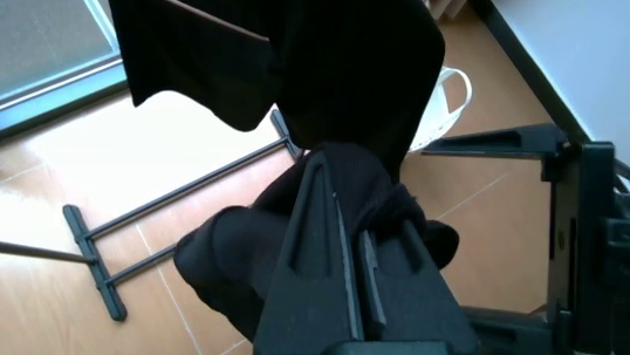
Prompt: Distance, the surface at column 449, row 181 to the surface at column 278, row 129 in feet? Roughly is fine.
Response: approximately 2 feet

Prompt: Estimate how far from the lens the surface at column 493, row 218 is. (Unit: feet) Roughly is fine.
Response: approximately 5 feet

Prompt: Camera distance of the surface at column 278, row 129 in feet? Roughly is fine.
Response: approximately 5 feet

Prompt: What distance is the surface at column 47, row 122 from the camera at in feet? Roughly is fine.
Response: approximately 4 feet

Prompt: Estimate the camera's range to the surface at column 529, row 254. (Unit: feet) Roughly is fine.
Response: approximately 5 feet

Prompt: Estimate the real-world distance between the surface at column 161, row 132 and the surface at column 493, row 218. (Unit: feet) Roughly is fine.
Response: approximately 4 feet

